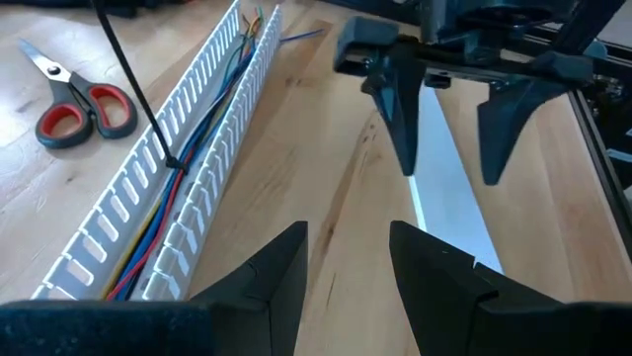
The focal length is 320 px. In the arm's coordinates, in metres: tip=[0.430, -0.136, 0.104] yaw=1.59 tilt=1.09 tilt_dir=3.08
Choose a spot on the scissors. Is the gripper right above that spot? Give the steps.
Scissors: pixel (77, 94)
Where the gripper would land: (309, 334)
Offset right in the image ≈ -0.215 m
Offset up in the image ≈ 0.191 m
Image right, in the arm's axes = (cos(yaw), sin(yaw)) = (cos(1.59), sin(1.59)) = (-0.019, 1.000)
Image up, in the arm's axes = (-sin(yaw), cos(yaw)) = (-1.000, -0.019)
Move = offset right · image right + offset up · image up = -0.215 · (-0.019, 1.000) + 0.191 · (-1.000, -0.019) = (-0.187, -0.219) m
Target = tip + move = (0.430, -0.136) + (-0.187, -0.219) = (0.243, -0.355) m
Length of the move = √((-0.187)² + (-0.219)²) = 0.288 m
Lined up (within 0.02 m)? 0.288 ≥ 0.02, so no
